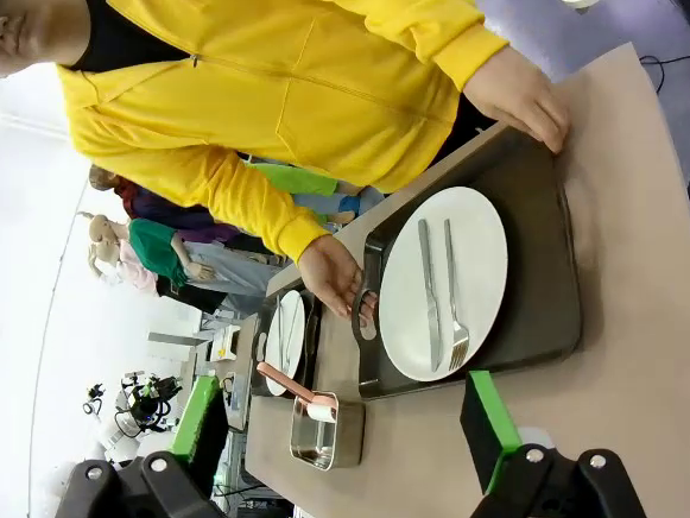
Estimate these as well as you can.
**depth from camera for the spot at <83, 358>**
approx. 364.8 centimeters

**depth from camera for the spot at <154, 108>**
approx. 55.9 centimeters

**depth from camera for the spot at <120, 307>**
approx. 398.7 centimeters

**depth from camera for the spot at <160, 14>**
approx. 47.2 centimeters

**depth from camera for the spot at <552, 197>**
approx. 42.6 centimeters

**depth from camera for the spot at <44, 311>**
approx. 355.2 centimeters

**please estimate depth for the spot at <323, 318>**
approx. 89.8 centimeters

